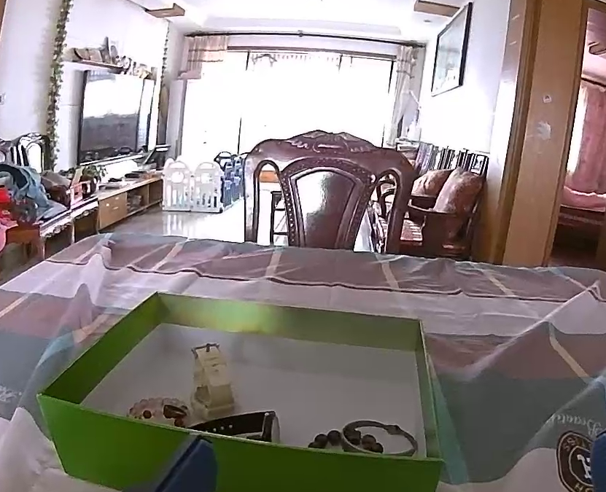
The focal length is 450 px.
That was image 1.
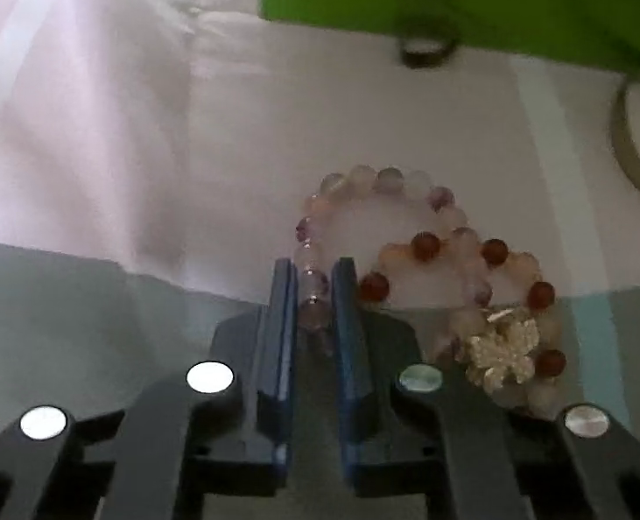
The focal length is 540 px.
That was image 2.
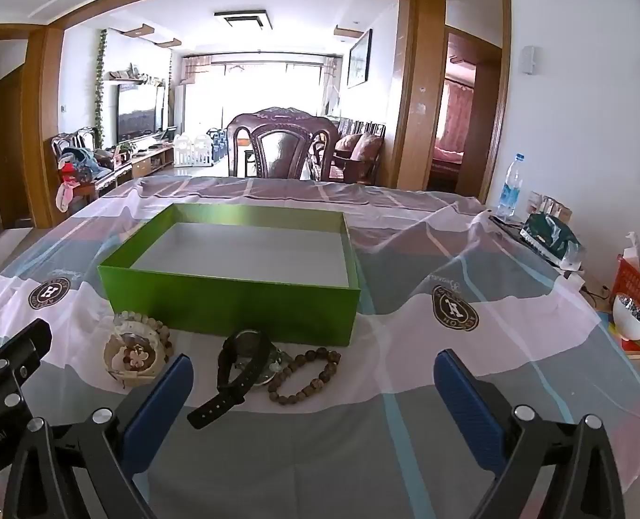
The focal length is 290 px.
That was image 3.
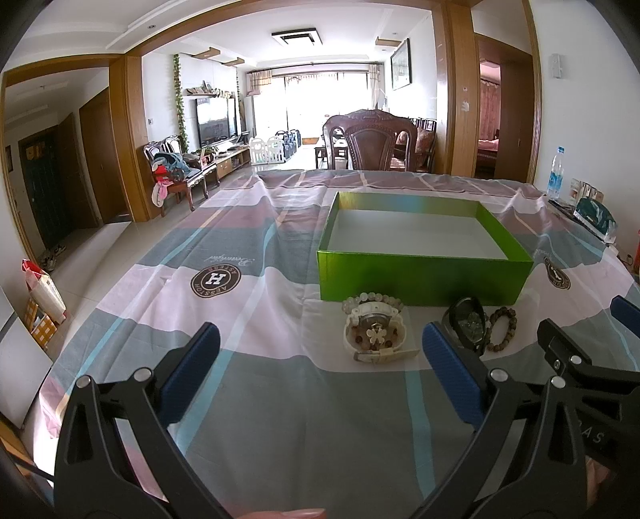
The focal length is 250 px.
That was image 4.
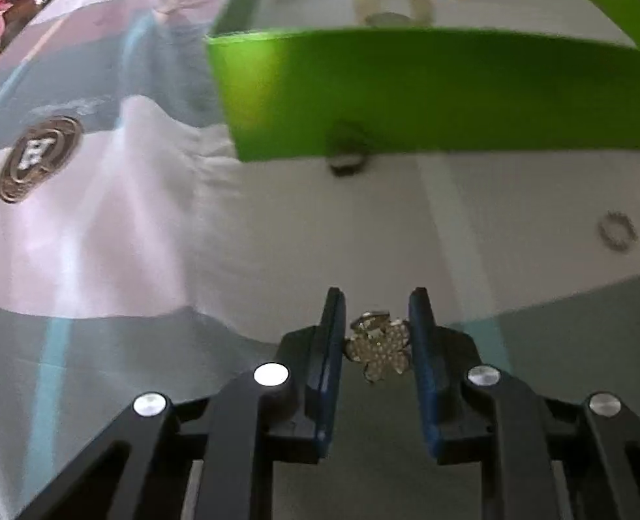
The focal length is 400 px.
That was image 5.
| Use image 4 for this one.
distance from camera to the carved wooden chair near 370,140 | 1.06 metres |
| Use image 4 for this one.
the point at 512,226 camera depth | 0.46 metres |
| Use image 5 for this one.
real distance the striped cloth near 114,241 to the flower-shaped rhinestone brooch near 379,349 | 0.14 metres |
